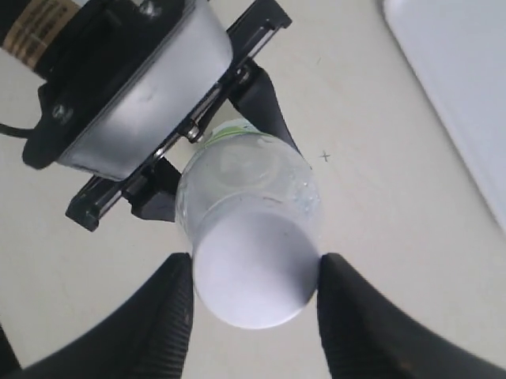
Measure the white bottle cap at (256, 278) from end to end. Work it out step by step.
Actual span ≈ 3.8 cm
Endpoints: (256, 197), (256, 328)
Apparent span = 328 - 197 = 131 px
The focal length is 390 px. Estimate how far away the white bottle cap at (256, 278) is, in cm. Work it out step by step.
Distance from the camera = focal length * actual span / apparent span = 390 * 3.8 / 131 = 11.3 cm
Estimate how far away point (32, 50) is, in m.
0.174
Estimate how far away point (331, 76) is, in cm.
34.6
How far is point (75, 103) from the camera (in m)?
0.130
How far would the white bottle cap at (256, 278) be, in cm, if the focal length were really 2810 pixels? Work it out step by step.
Distance from the camera = focal length * actual span / apparent span = 2810 * 3.8 / 131 = 81.5 cm
